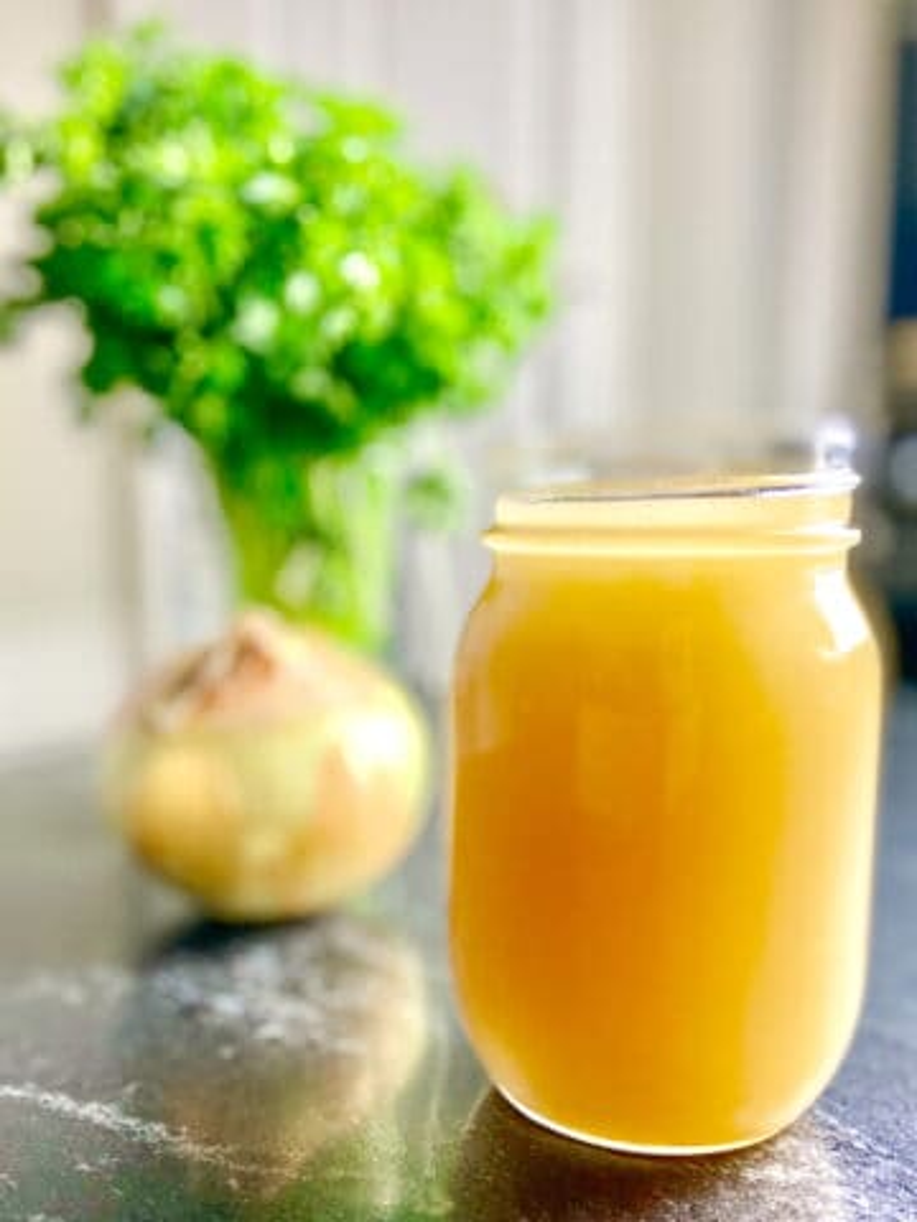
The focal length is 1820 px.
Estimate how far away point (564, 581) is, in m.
0.35
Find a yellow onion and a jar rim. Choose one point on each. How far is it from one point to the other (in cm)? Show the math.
Yellow onion: pixel (268, 772), depth ≈ 45.8 cm
Jar rim: pixel (683, 507), depth ≈ 34.4 cm
Gap in the image plane ≈ 10.9 cm
Depth gap = 45.8 - 34.4 = 11.4 cm
Total distance = √(gap in the image plane² + depth gap²) = √(10.9² + 11.4²) = 15.8 cm
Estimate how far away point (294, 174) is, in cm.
47.6
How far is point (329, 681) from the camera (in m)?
0.48
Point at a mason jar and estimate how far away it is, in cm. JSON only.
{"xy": [666, 808], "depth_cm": 34.7}
